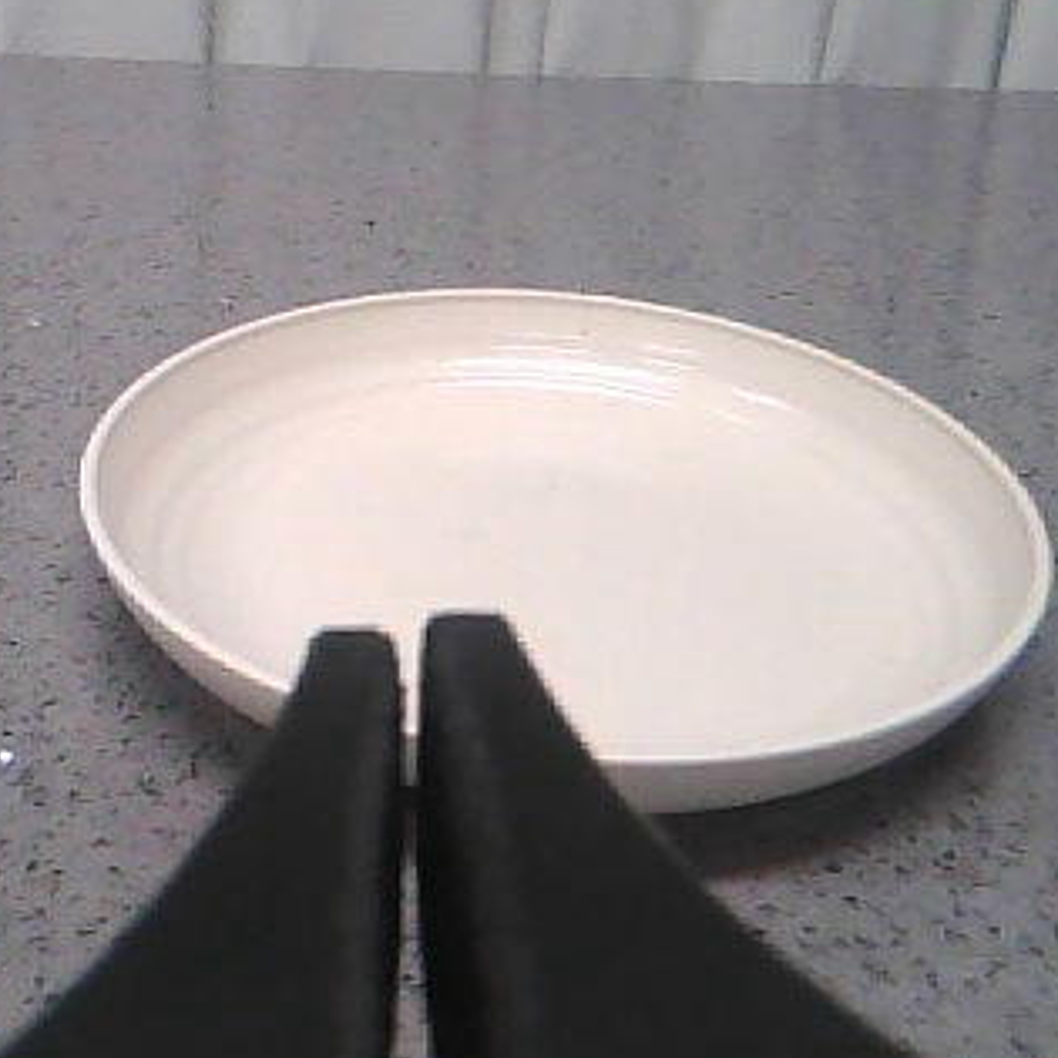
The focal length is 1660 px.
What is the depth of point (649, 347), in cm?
43.5
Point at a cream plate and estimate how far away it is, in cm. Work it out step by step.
Pixel: (754, 559)
Endpoints: (96, 429), (1023, 641)
Size in pixels = √((1023 - 96)² + (641 - 429)²) = 951 px
Physical size ≈ 19.3 cm
Depth = focal length × physical size / size in pixels = 1660 × 19.3 / 951 = 33.7 cm
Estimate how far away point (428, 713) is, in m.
0.101
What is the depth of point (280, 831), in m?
0.087
